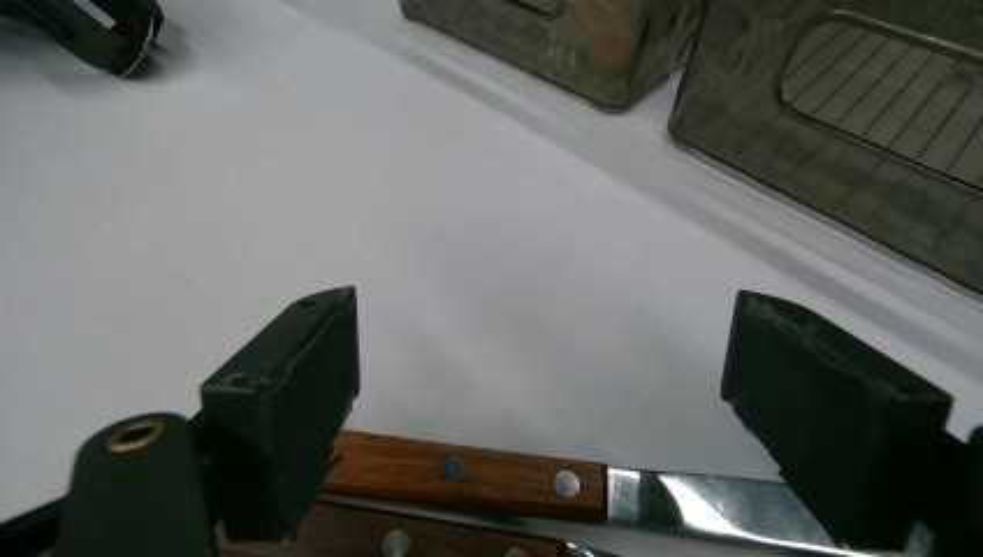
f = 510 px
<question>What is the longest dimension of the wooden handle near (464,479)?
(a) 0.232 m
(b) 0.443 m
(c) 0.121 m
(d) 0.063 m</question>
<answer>(d)</answer>
